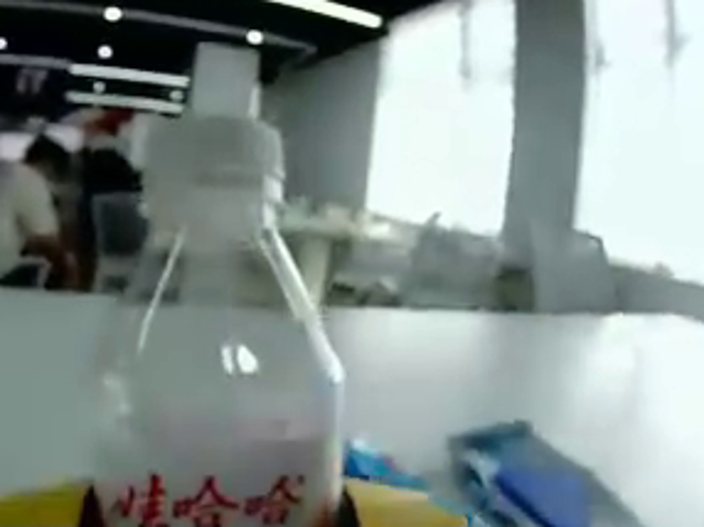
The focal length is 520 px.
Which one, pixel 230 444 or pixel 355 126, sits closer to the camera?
pixel 230 444

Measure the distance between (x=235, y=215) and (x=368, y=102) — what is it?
195.91 inches

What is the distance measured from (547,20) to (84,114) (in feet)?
15.666

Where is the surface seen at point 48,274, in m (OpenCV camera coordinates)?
(-1.295, 0.049, 1.974)

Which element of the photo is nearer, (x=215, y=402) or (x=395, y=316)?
(x=215, y=402)

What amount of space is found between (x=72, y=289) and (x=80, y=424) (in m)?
1.956

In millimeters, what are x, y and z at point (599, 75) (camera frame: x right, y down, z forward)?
(1491, -1041, 2651)

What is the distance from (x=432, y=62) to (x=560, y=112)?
1443 mm

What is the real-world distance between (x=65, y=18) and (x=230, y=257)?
18.940ft

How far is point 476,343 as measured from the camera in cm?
95.4

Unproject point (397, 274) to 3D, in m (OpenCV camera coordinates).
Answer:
(0.242, 0.057, 2.753)

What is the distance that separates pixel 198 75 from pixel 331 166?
5.805 ft

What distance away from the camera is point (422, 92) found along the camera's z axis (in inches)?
163.39

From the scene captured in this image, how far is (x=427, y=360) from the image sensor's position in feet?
2.607

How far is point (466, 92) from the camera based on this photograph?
12.105 feet

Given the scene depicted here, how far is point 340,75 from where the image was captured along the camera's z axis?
528.4 centimetres

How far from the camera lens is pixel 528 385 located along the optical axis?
73.4 cm

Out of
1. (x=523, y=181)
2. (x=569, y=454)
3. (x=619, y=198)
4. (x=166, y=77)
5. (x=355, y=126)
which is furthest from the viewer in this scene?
(x=166, y=77)

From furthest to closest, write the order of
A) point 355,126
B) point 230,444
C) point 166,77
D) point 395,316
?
point 166,77
point 355,126
point 395,316
point 230,444

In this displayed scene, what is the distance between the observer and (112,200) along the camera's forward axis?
6.609 feet

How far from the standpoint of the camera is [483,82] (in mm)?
3522

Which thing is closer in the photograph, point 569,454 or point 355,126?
point 569,454

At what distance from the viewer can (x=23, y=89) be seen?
239.6cm
